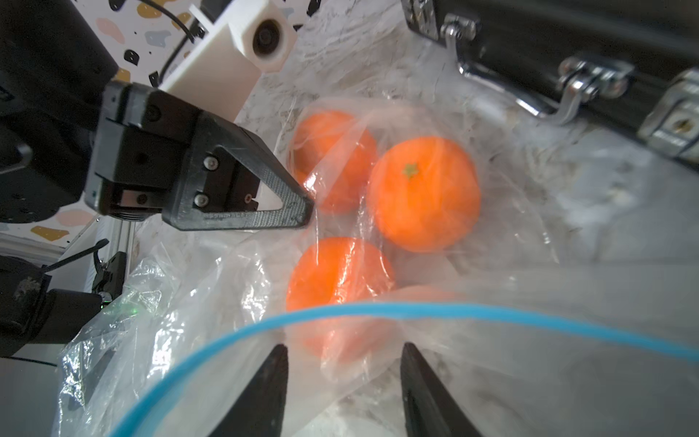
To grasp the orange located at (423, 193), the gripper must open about 6.5 cm.
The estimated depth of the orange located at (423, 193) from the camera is 13.9 cm.
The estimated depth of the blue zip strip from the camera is 15.1 cm.
